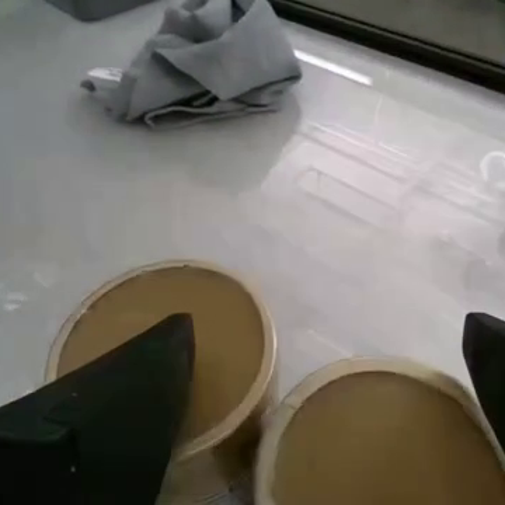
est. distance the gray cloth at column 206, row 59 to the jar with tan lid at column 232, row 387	0.278 m
